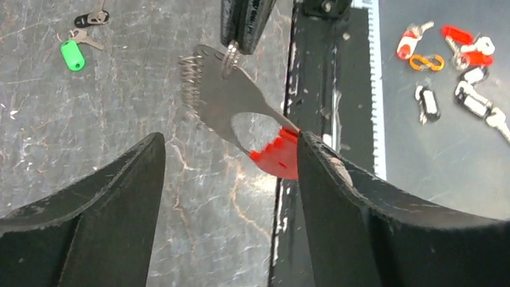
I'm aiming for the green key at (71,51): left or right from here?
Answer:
Left
